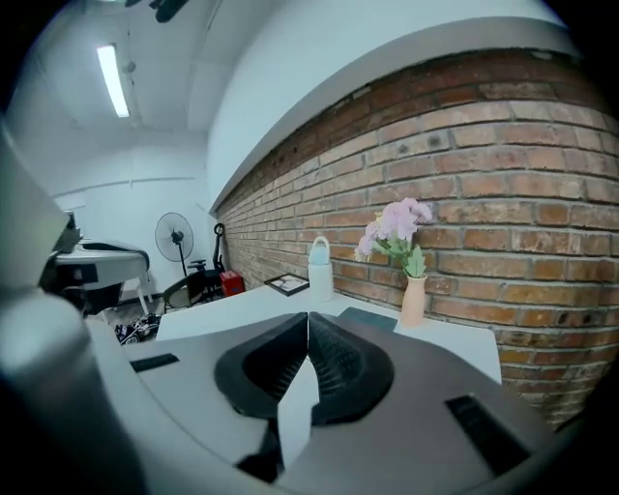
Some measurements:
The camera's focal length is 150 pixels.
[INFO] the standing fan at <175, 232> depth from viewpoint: 1.811 meters
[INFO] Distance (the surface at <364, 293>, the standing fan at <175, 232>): 2.665 meters
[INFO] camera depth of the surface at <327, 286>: 0.480 meters
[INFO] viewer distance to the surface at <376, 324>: 0.330 meters
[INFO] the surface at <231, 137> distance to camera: 0.916 meters
